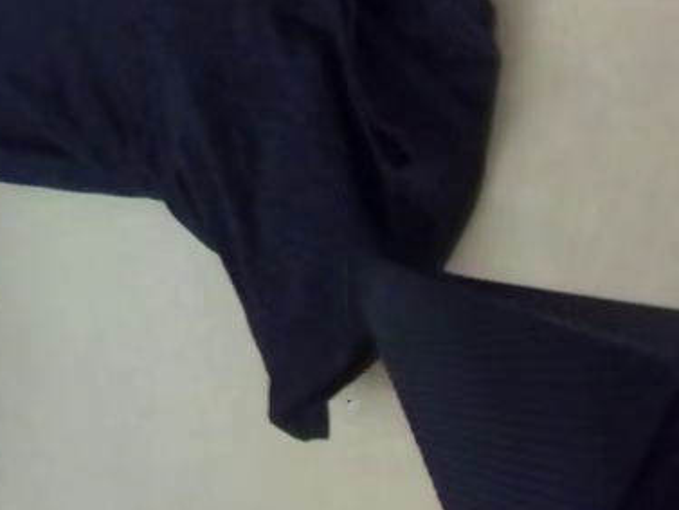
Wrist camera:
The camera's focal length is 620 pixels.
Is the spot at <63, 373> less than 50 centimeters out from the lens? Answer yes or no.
yes
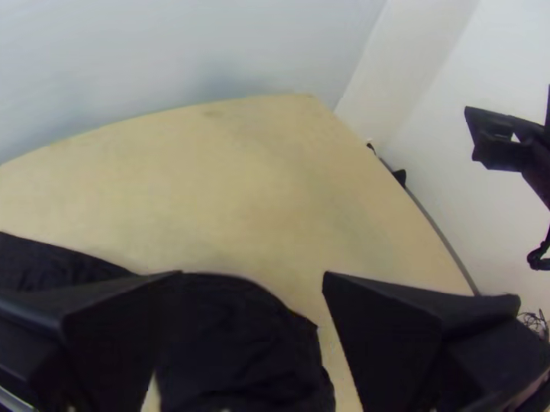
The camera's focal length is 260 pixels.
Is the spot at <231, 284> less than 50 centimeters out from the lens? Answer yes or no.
yes
